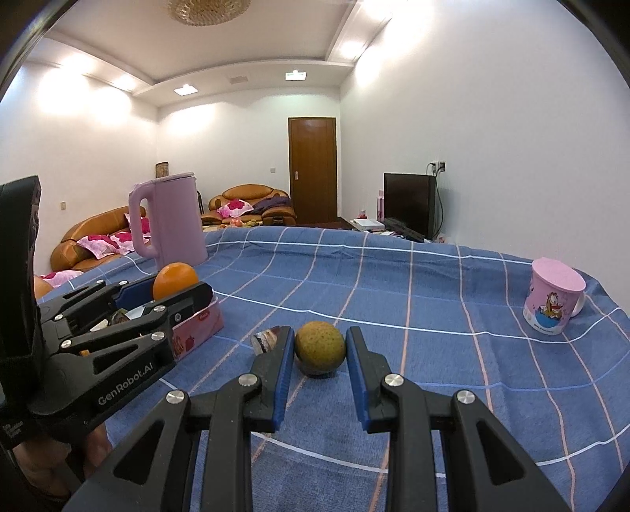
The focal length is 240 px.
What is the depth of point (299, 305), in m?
0.344
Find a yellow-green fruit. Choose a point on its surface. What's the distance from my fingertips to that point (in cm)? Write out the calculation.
Where the fingertips would meet: pixel (319, 337), depth ~ 12.9 cm
Yellow-green fruit: pixel (320, 344), depth ~ 11.1 cm
Ahead = object depth - fingertip depth = 11.1 - 12.9 = -1.8 cm
Right of the fingertips ~ 0.0 cm
Down from the fingertips ~ -0.2 cm
Distance = sqrt(ahead**2 + right**2 + down**2) = sqrt((-1.8)**2 + 0.0**2 + (-0.2)**2) = 1.8 cm
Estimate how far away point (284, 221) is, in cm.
341.8
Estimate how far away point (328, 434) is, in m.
0.156
